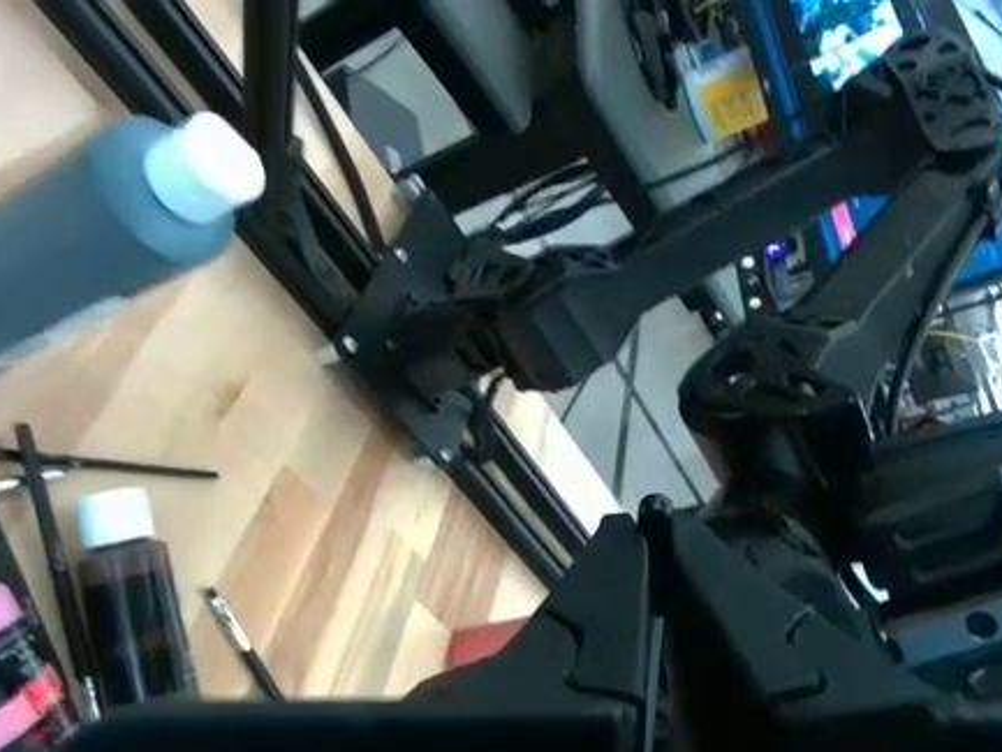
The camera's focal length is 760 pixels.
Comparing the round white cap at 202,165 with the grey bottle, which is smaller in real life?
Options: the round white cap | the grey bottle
the round white cap

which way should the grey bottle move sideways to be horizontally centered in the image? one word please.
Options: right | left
right

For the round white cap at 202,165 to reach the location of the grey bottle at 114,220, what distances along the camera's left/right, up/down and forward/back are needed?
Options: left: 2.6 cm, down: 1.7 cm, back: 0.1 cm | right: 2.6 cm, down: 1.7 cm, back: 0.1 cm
left: 2.6 cm, down: 1.7 cm, back: 0.1 cm

